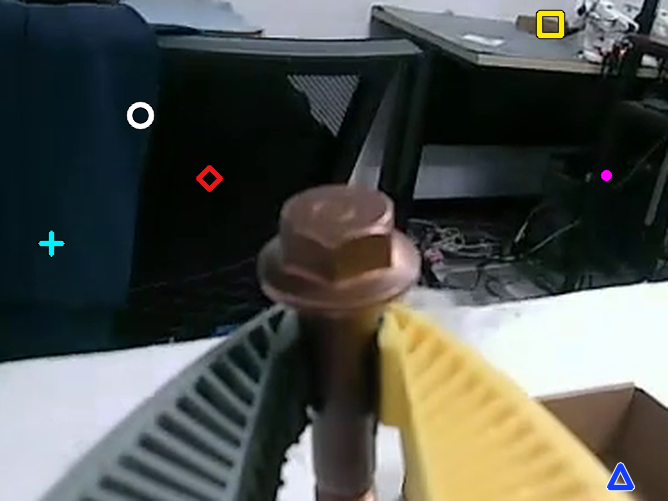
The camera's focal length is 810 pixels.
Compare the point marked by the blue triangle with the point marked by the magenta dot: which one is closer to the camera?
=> The point marked by the blue triangle, by the look of it.
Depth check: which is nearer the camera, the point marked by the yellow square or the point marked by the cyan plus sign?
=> The point marked by the cyan plus sign is in front.
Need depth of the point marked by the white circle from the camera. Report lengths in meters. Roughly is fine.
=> Around 0.56 metres.
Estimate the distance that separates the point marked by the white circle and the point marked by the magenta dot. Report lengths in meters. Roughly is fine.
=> roughly 1.96 metres
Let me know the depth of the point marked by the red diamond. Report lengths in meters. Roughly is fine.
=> 0.69 metres from the camera.
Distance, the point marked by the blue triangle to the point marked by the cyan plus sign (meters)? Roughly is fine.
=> Estimated: 0.39 metres.
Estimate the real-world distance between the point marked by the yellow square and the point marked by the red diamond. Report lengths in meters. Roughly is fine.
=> 2.03 metres or so.
